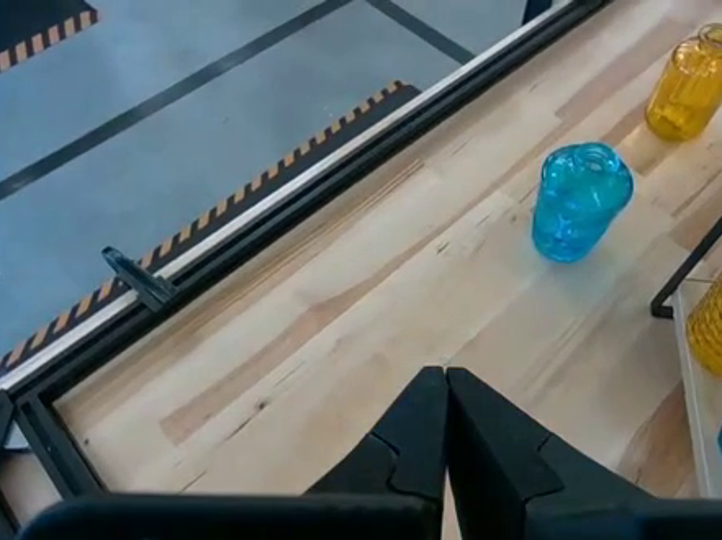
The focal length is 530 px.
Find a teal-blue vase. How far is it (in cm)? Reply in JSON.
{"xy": [585, 177], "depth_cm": 38.9}
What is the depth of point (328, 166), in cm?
49.7
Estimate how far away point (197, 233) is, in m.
1.527
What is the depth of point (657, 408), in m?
0.396
